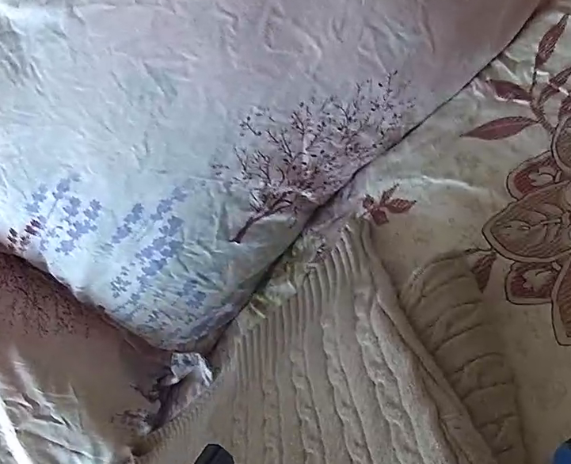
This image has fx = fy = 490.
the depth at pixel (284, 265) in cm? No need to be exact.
33

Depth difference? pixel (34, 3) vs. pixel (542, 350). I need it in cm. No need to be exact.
6

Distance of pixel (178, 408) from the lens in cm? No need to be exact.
37

